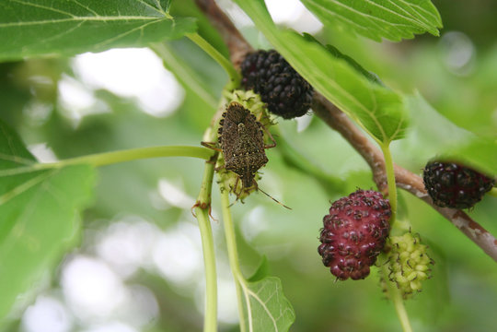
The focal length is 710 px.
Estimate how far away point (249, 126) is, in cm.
13.7
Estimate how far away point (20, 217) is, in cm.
11.4
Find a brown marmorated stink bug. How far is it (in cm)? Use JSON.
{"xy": [242, 145], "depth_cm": 13.6}
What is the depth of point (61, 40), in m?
0.11
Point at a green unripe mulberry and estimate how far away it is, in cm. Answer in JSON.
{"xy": [408, 263], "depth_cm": 12.8}
